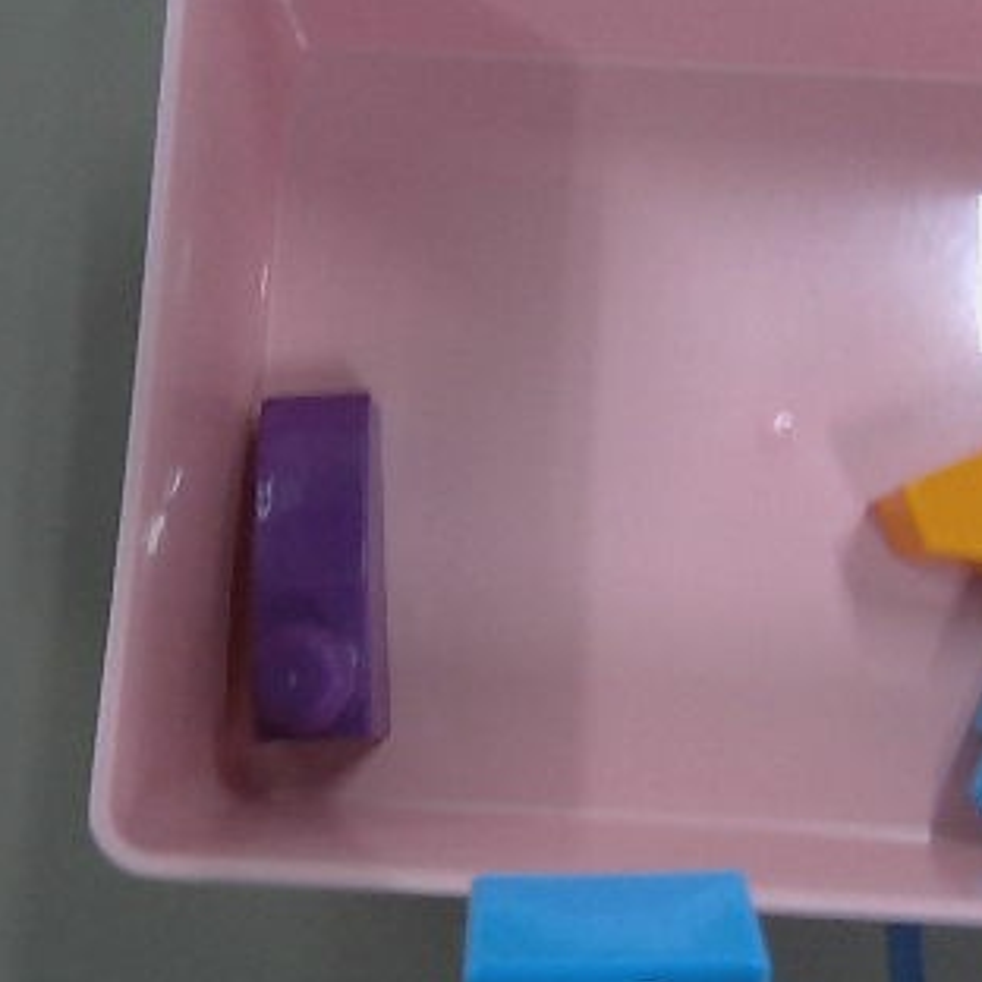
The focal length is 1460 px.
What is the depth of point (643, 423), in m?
0.433
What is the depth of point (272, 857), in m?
0.323
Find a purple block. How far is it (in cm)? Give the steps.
Position in the image: (316, 549)
Edges: (252, 571), (381, 567)
Span in the image = √((381 - 252)² + (571 - 567)²) = 129 px
True span ≈ 3.4 cm
Depth = focal length · true span / span in the image = 1460 · 3.4 / 129 = 38.5 cm
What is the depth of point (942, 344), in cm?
43.6
